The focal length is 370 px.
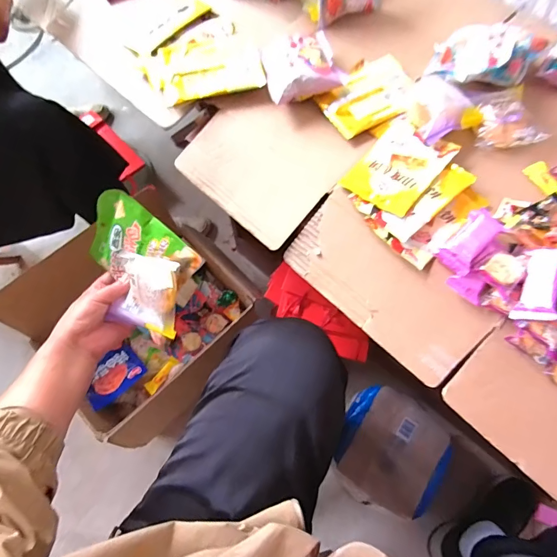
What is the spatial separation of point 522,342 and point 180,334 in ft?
2.045

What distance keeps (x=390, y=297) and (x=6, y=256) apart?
961 mm

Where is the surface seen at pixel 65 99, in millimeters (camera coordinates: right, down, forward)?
(-641, -539, 1122)

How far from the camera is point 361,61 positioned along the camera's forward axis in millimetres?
610

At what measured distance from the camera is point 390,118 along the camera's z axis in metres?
0.567

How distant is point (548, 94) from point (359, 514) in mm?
895

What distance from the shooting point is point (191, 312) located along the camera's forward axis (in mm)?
822

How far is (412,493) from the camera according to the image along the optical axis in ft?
2.311

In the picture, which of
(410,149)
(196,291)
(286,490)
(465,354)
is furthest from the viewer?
(196,291)

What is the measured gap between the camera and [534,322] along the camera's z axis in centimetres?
44.4

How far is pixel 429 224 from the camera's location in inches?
20.21

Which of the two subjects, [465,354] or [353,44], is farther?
[353,44]

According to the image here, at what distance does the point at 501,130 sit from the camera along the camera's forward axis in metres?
0.547

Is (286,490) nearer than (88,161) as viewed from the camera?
Yes

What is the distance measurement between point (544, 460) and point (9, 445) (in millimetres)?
601

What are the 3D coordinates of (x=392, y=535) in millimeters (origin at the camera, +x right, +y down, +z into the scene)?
(246, 555, 804)

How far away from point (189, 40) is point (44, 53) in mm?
969

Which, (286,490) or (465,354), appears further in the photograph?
(465,354)

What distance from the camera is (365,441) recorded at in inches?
29.53

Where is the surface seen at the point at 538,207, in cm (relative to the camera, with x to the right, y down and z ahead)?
(36.3, -9.9, 52.0)

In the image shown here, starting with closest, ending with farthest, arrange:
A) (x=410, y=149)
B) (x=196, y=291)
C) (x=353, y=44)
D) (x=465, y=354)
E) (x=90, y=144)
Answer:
(x=465, y=354), (x=410, y=149), (x=353, y=44), (x=90, y=144), (x=196, y=291)

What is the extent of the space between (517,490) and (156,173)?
3.961ft

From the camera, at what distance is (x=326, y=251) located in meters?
0.529
